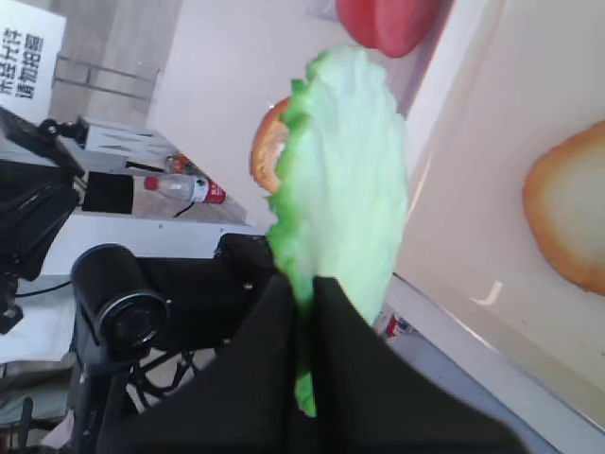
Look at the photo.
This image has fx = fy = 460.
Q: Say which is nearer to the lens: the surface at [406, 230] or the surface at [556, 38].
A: The surface at [556, 38].
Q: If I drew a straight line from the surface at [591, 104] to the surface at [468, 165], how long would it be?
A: 0.083 m.
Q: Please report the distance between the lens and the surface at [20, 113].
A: 2.481 m.
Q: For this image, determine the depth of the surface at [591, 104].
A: 0.279 m.
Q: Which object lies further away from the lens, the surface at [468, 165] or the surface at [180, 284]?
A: The surface at [180, 284].
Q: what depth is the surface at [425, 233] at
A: 0.356 m.
